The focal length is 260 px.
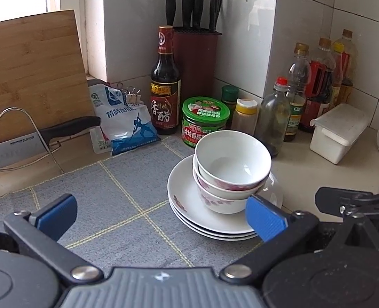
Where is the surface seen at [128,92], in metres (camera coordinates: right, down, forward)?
(-0.134, -0.136, 0.551)

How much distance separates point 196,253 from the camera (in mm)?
348

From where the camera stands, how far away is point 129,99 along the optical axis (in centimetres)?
54.4

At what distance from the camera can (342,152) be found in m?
0.52

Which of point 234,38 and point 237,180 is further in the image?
point 234,38

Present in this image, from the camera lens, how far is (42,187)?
41.5 cm

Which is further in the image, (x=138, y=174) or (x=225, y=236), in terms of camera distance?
(x=138, y=174)

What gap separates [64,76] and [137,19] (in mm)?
221

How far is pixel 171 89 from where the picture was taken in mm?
539

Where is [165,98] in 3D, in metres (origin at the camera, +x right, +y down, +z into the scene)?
(-0.050, -0.119, 0.548)

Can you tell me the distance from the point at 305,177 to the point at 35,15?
62.5 centimetres

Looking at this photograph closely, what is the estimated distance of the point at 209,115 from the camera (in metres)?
0.53

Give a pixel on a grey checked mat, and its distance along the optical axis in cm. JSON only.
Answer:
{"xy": [109, 197], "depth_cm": 42.2}

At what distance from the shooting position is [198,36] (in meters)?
0.53

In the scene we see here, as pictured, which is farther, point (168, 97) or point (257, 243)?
point (168, 97)

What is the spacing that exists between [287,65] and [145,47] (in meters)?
0.34

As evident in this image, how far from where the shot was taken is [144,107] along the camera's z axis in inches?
22.21

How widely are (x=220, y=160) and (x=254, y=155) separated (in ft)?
0.17

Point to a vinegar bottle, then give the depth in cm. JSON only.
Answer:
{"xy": [165, 82], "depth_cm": 53.0}
